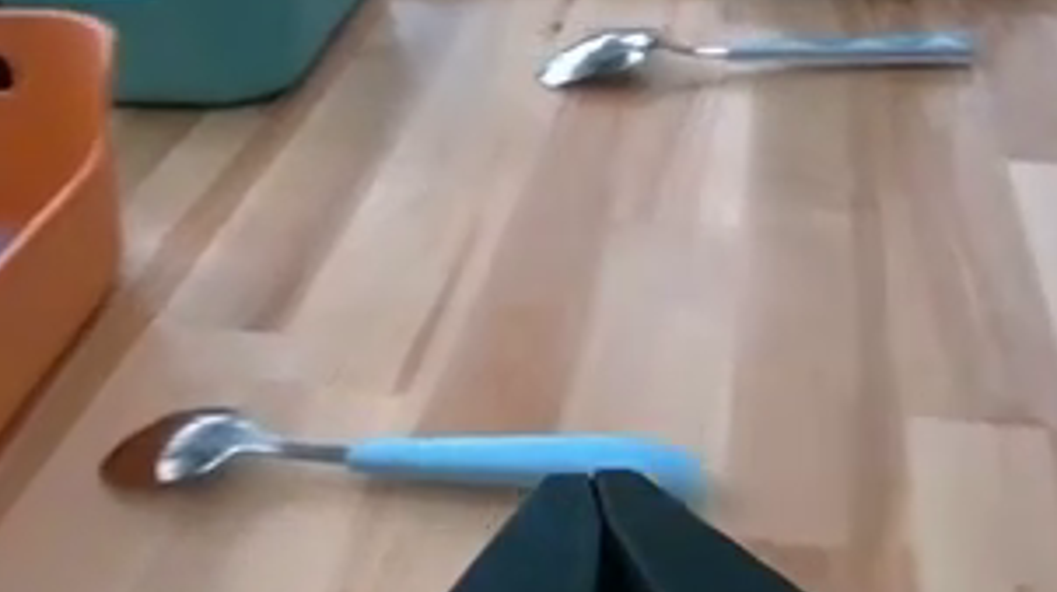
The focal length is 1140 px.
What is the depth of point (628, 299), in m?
0.346
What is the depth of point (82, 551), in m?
0.276
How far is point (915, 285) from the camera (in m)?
0.342
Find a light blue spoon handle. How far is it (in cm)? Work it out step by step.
Position in the image: (477, 460)
Opposite edges: (352, 445), (701, 471)
Apparent size = sqrt((701 - 352)^2 + (471 - 445)^2) = 350 px
Real size: about 8.7 cm
Depth = focal length * real size / apparent size = 1140 * 8.7 / 350 = 28.3 cm
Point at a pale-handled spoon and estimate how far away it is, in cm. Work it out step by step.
Position in the image: (183, 446)
Opposite edges: (117, 445), (698, 459)
Apparent size = sqrt((698 - 117)^2 + (459 - 445)^2) = 581 px
Real size: about 15.4 cm
Depth = focal length * real size / apparent size = 1140 * 15.4 / 581 = 30.2 cm
